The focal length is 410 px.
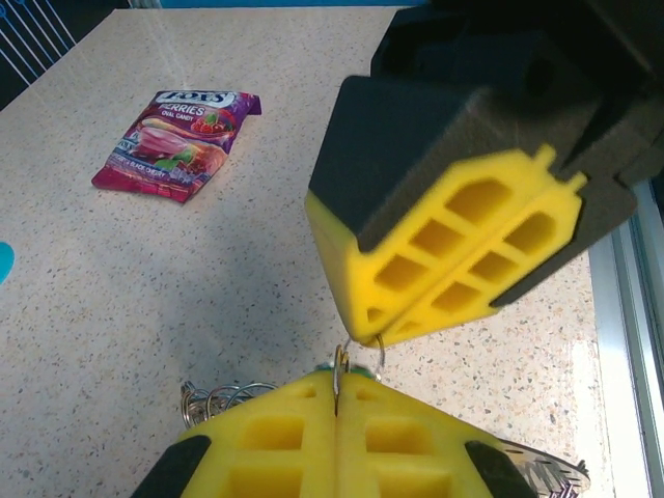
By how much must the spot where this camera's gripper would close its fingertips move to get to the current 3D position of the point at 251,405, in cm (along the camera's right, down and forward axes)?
(-1.6, -0.5, -1.8)

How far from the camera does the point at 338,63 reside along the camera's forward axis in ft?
1.648

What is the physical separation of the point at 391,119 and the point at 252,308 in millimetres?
257

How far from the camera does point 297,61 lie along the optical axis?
20.38 inches

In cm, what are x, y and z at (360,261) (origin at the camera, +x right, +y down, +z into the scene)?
(0.6, 0.3, 8.4)

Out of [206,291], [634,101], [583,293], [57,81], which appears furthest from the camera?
[57,81]

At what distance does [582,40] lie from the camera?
64mm

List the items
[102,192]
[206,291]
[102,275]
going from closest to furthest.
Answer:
1. [206,291]
2. [102,275]
3. [102,192]

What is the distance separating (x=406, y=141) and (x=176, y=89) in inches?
20.64

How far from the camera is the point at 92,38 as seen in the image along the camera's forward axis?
634 mm

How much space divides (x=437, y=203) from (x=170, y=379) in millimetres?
274

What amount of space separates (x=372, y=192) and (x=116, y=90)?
0.577 metres

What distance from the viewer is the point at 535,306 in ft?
0.937

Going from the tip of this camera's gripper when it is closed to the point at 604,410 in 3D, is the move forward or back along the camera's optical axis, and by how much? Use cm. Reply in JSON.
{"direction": "forward", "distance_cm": 14.9}

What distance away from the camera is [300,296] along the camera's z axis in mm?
317

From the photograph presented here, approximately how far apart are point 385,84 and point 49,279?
1.260 ft

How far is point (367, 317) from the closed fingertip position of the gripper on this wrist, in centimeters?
2.0

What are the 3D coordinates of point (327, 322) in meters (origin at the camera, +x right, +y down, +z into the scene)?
(-0.003, 0.055, 0.301)

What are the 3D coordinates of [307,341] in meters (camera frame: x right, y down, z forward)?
(-0.018, 0.068, 0.294)

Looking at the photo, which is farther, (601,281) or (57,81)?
(57,81)

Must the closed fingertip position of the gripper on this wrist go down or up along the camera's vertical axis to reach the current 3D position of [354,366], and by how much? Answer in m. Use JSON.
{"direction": "down", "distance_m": 0.043}

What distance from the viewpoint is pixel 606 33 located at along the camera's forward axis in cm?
6.2

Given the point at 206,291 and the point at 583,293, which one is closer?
the point at 583,293

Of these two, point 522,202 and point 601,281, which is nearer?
point 522,202

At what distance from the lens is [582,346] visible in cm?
26.5

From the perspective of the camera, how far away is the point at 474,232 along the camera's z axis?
0.271ft

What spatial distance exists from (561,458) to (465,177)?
0.767 ft
